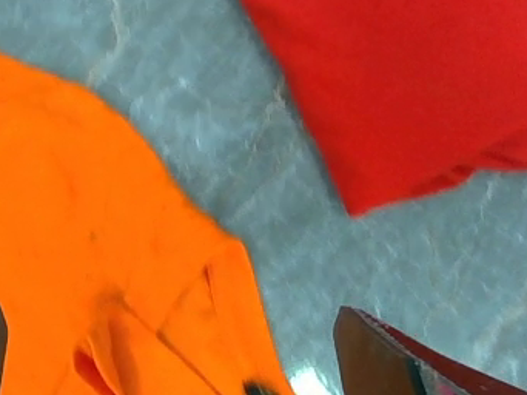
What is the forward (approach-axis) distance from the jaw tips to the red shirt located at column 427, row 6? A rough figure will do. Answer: Along the gripper's pointing direction, the red shirt located at column 427, row 6 lies ahead of the fingertips by 0.20 meters.
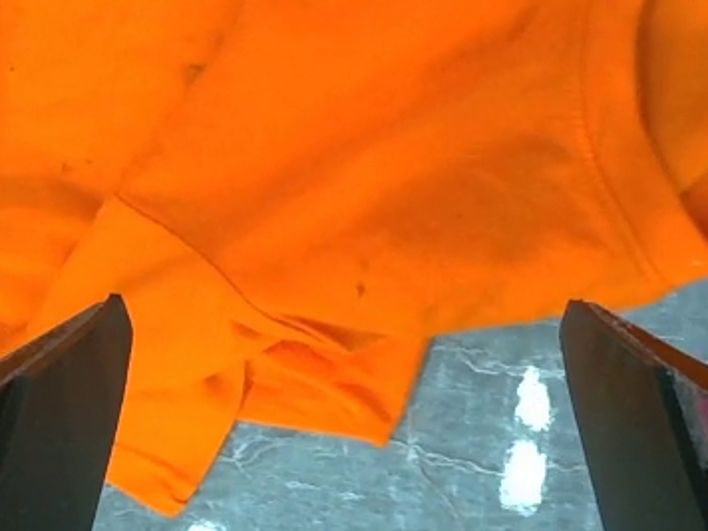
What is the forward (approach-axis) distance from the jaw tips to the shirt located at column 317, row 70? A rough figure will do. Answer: Along the gripper's pointing direction, the shirt located at column 317, row 70 lies ahead of the fingertips by 0.12 meters.
